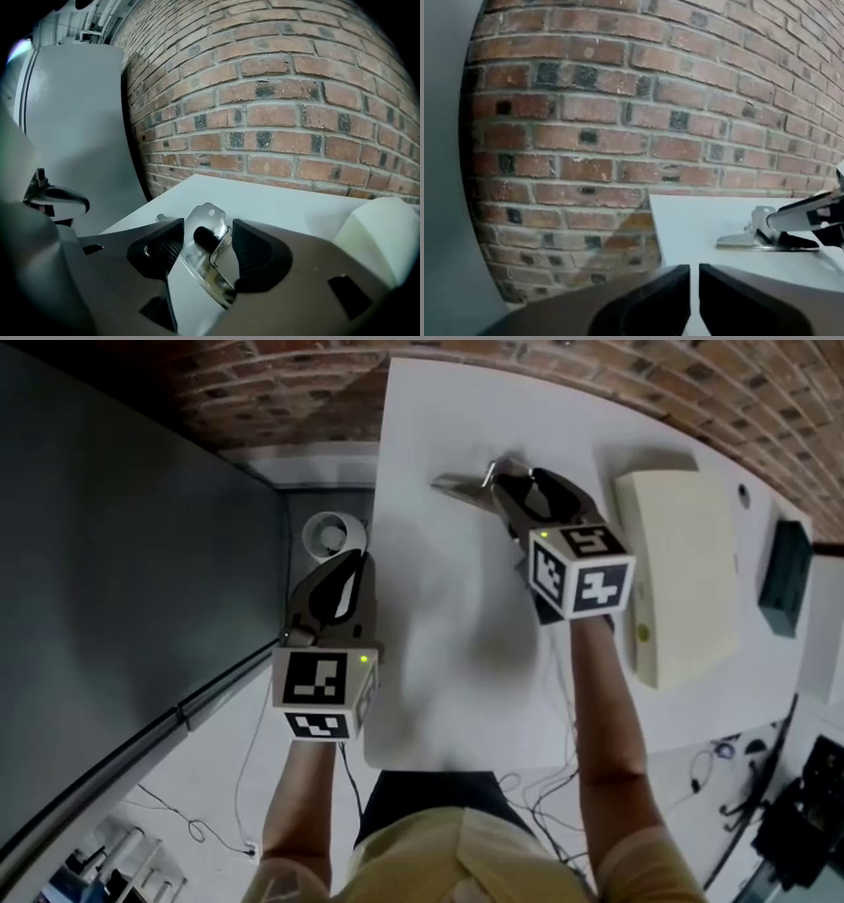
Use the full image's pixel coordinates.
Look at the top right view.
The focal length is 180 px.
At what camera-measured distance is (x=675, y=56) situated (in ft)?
1.09

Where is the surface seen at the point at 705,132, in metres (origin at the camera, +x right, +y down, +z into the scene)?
(0.155, -0.082, 0.370)

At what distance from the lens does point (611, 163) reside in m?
0.38

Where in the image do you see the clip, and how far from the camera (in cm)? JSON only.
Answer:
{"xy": [749, 232], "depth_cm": 21.2}

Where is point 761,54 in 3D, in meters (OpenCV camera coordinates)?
(0.292, -0.299, 0.324)

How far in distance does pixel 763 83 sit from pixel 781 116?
0.354ft

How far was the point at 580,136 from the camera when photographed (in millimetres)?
367

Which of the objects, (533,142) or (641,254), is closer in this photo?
(533,142)

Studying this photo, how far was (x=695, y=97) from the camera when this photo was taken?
1.157 ft

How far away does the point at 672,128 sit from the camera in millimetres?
367

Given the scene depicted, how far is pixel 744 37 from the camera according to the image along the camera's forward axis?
0.32m

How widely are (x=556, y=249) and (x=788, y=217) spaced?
48.9 cm

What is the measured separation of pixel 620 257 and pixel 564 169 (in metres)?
0.25

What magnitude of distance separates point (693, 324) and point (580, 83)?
406mm

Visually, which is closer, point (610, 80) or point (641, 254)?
point (610, 80)

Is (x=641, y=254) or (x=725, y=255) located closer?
(x=725, y=255)

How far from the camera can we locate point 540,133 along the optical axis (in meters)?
0.36

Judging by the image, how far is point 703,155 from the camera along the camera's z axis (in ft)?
1.25
